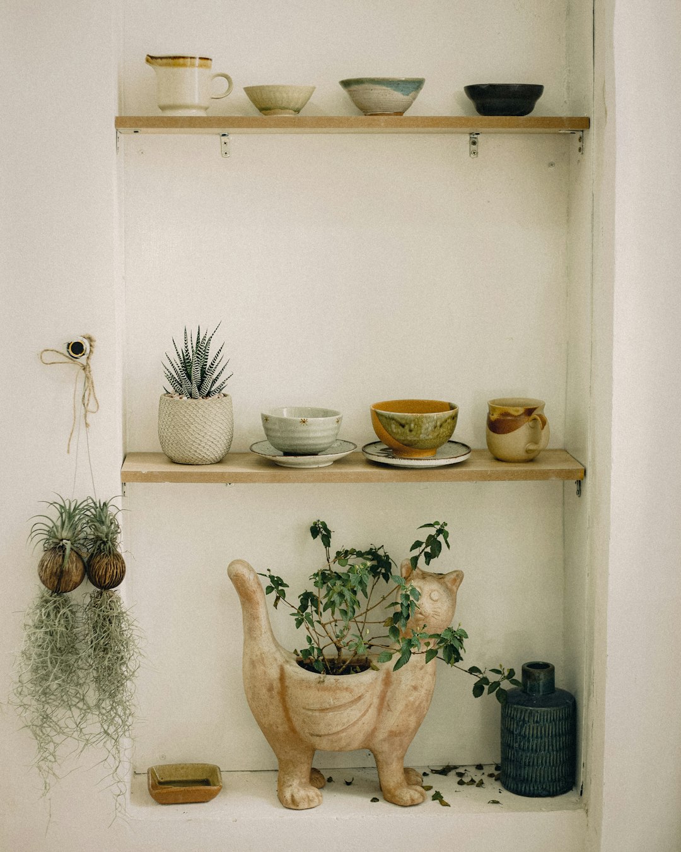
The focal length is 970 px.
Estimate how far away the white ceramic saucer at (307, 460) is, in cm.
203.9
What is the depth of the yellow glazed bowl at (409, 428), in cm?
202.1
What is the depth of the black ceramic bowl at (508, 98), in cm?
201.4
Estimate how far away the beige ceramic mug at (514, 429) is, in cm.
207.6
